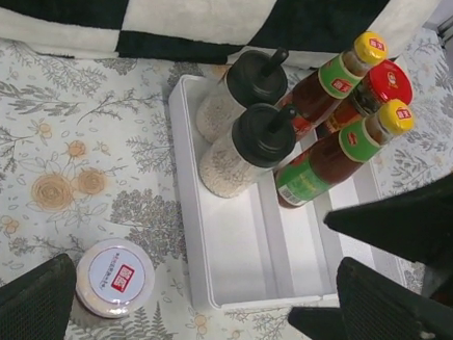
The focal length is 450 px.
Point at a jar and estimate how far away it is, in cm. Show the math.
Location: (115, 266)
Edge pixels: (115, 239), (115, 317)
Size in pixels = 317 - 239 = 78 px
True size ≈ 6.0 cm
Distance = focal length · true size / size in pixels = 450 · 6.0 / 78 = 34.6 cm
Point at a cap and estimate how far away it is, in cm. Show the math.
Location: (265, 138)
Edge pixels: (231, 135), (295, 137)
Size in pixels = √((295 - 231)² + (137 - 135)²) = 64 px
True size ≈ 6.5 cm
Distance = focal length · true size / size in pixels = 450 · 6.5 / 64 = 45.7 cm
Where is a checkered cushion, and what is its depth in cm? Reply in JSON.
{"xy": [177, 6], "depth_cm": 45.0}
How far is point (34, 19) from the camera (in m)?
0.436
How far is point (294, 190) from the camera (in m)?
0.520
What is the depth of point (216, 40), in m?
0.507
